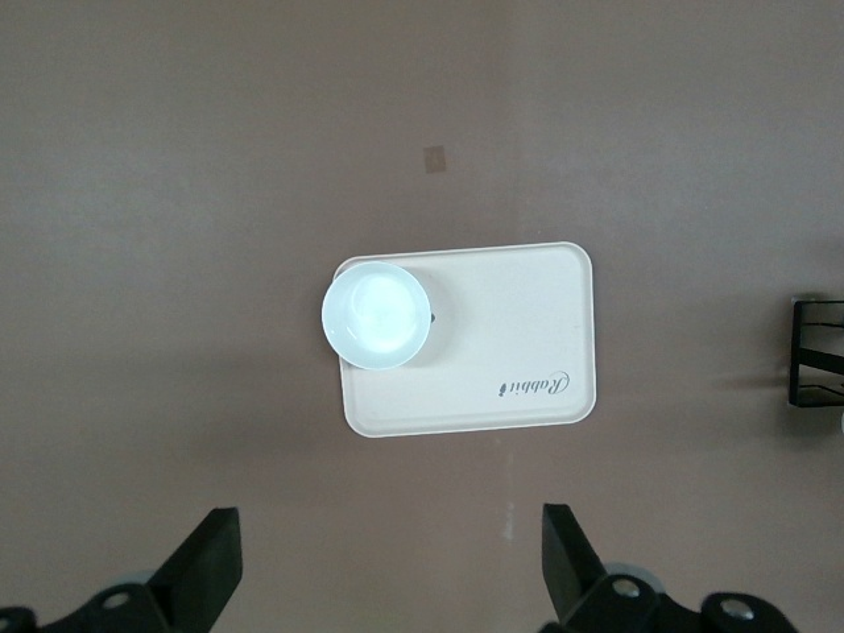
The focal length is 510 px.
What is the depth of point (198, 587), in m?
0.123
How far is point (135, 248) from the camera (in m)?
0.603
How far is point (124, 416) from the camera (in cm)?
62.7
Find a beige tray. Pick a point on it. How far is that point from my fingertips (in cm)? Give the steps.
Where the fingertips would meet: at (394, 515), depth: about 16.4 cm
Beige tray: at (528, 315), depth: about 61.3 cm
Ahead = object depth - fingertip depth = 61.3 - 16.4 = 44.9 cm
Right of the fingertips: about 13.2 cm
Down from the fingertips: about -7.0 cm
Straight-line distance = sqrt(ahead^2 + right^2 + down^2) = sqrt(44.9^2 + 13.2^2 + (-7.0)^2) = 47.3 cm
